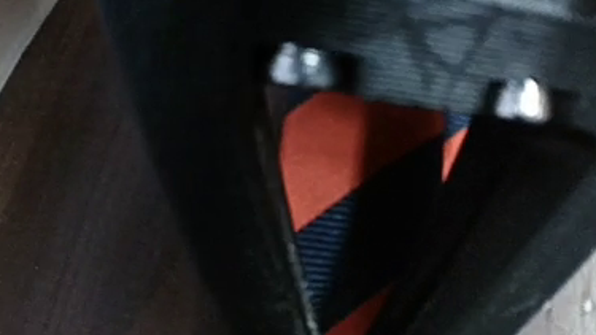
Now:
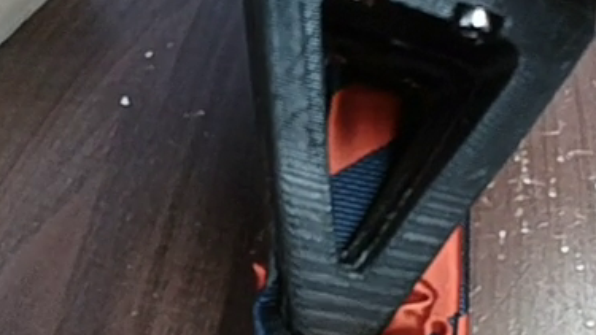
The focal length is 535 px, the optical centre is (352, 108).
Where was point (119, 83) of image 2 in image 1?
hidden
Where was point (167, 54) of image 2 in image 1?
hidden
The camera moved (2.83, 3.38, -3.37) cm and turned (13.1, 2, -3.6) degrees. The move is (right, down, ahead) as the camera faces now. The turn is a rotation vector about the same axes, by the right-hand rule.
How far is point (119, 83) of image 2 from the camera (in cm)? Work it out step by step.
In image 1: hidden, so can't triangulate
Depth: about 16.1 cm
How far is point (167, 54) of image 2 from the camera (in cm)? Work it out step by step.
In image 1: hidden, so can't triangulate
Depth: about 17.0 cm
